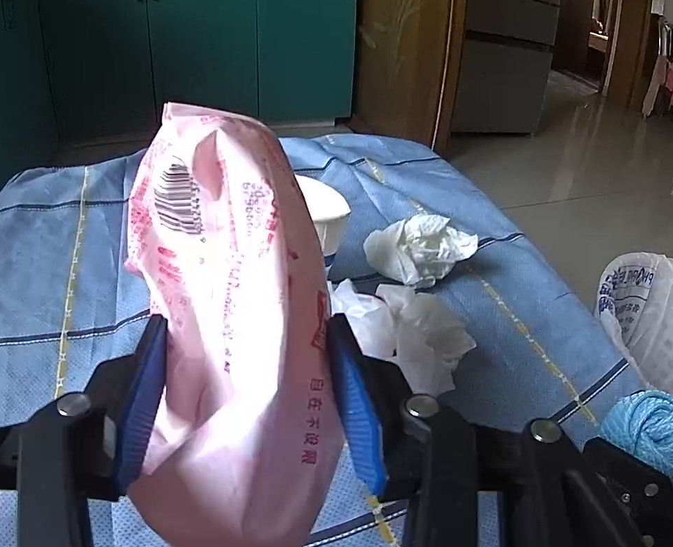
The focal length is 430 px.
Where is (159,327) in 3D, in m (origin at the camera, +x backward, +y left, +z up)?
(-0.107, 0.046, -0.015)

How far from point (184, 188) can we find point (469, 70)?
6.091 ft

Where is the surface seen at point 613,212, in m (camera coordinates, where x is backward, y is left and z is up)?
(-1.539, -1.202, 0.204)

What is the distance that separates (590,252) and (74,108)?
6.417 feet

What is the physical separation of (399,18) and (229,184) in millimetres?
1469

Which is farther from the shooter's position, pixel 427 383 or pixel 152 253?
pixel 427 383

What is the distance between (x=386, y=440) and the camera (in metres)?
0.077

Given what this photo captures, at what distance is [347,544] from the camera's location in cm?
17.1

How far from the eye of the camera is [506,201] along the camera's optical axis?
4.839 ft

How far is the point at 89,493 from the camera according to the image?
6.0 centimetres

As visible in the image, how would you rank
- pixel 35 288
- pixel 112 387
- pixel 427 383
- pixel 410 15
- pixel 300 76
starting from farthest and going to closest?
1. pixel 300 76
2. pixel 410 15
3. pixel 35 288
4. pixel 427 383
5. pixel 112 387

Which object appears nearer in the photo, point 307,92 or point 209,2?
point 209,2

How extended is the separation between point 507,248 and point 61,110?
1.628 m

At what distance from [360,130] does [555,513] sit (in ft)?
6.031

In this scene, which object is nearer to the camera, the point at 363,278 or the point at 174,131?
the point at 174,131

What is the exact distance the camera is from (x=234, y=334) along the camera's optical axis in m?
0.102

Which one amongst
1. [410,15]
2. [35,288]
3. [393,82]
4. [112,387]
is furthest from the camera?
[393,82]

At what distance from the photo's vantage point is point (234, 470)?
0.295 feet

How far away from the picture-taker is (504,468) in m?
0.074

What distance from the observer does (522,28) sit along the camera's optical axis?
1598 millimetres

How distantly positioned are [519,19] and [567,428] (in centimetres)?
193.3

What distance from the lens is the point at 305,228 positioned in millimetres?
111

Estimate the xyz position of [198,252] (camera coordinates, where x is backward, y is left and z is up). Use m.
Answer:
(-0.114, 0.038, 0.006)
